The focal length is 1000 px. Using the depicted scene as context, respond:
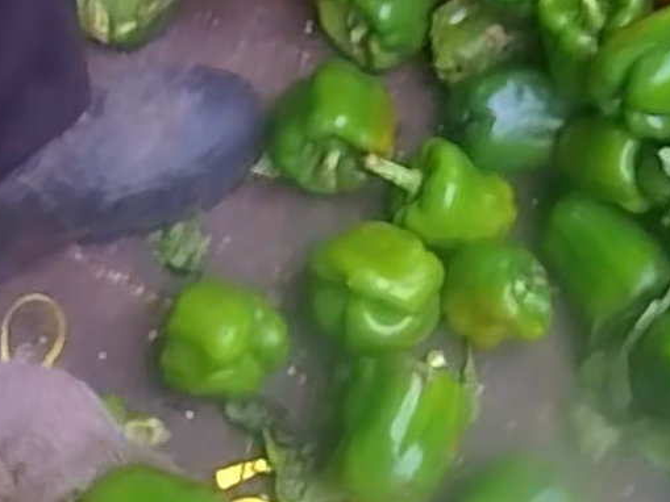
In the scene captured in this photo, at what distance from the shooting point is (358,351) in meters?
0.606

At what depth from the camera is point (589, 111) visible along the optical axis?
64.6 centimetres

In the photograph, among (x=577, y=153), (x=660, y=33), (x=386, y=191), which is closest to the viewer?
(x=660, y=33)

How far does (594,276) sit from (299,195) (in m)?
0.216

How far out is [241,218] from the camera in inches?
27.70

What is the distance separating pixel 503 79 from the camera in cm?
67.7

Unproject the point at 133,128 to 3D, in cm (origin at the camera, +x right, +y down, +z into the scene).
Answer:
(-12.6, -7.8, 64.7)

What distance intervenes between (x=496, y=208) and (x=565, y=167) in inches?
2.13

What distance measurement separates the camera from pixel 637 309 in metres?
0.611

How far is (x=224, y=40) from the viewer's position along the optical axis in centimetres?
76.2

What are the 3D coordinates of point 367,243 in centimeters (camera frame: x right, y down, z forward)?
(2.1, -0.5, 61.2)

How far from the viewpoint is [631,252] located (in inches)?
24.34

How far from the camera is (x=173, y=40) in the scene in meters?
0.762

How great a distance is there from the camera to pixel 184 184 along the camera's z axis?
668 mm

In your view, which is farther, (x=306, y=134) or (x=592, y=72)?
(x=306, y=134)

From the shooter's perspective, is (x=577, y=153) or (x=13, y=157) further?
(x=577, y=153)

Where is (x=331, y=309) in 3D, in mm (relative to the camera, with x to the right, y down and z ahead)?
(-1, 36, 620)

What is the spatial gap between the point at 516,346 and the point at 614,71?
0.608 ft

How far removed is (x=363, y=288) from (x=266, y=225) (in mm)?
132

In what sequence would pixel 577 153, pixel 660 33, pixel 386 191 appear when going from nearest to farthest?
pixel 660 33 < pixel 577 153 < pixel 386 191

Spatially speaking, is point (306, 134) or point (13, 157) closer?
point (13, 157)

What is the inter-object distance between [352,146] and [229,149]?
85mm

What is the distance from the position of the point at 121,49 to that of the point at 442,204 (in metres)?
0.286
